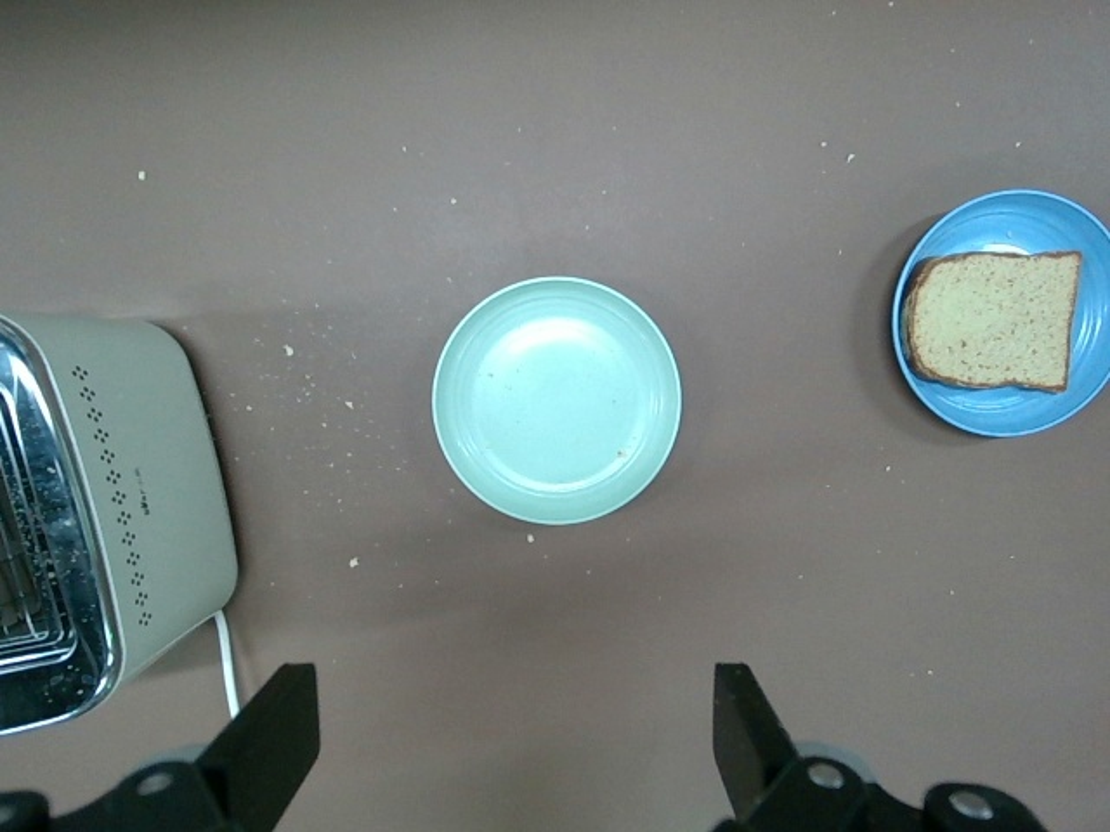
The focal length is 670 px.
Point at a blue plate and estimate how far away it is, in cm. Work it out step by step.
Position in the image: (1008, 221)
Endpoints: (1000, 193), (1000, 435)
Apparent size = 435 - 193 = 242 px
Actual size ≈ 19.8 cm
Distance from the camera = focal length * actual size / apparent size = 670 * 19.8 / 242 = 54.8 cm
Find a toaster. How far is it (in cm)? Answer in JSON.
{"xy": [117, 545], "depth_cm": 40.3}
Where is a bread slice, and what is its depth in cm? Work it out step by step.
Position in the image: (984, 316)
Endpoints: (904, 314), (1070, 321)
Apparent size = sqrt((1070 - 904)^2 + (321 - 314)^2) = 166 px
Actual size ≈ 13.8 cm
Distance from the camera = focal length * actual size / apparent size = 670 * 13.8 / 166 = 55.7 cm
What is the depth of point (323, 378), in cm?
55.2
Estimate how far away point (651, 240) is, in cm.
54.9
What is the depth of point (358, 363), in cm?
55.2
